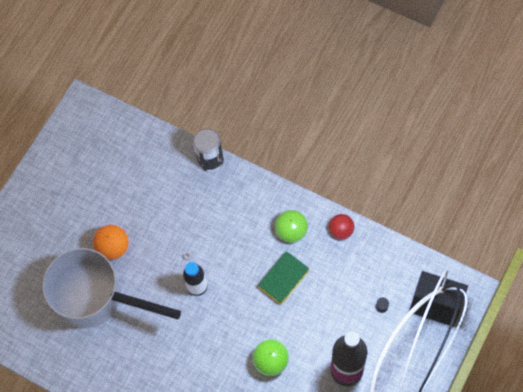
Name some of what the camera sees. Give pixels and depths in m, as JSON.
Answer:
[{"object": "bottle", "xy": [194, 279], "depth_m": 2.496}]

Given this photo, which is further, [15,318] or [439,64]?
[439,64]

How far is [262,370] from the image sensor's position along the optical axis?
8.110ft

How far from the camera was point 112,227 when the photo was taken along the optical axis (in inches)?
102.20

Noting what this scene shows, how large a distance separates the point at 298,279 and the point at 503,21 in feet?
4.994

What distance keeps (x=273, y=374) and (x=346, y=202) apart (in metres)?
1.072

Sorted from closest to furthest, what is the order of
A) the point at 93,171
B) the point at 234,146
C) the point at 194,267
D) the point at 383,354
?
the point at 383,354, the point at 194,267, the point at 93,171, the point at 234,146

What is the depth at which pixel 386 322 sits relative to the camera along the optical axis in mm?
2558

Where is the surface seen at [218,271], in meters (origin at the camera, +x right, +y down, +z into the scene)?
(-0.103, 0.181, 2.619)

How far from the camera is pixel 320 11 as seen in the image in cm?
370.6

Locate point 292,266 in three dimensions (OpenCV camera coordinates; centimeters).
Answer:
(7.5, 16.8, 259.0)

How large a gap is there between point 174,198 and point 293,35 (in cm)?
116.9

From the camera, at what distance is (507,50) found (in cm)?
362.4

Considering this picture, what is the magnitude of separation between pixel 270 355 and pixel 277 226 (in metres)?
0.318

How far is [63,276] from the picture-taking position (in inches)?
103.35

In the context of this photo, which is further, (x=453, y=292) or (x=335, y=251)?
(x=335, y=251)

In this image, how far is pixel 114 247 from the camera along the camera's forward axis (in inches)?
101.50

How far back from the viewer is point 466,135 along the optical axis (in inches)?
138.49
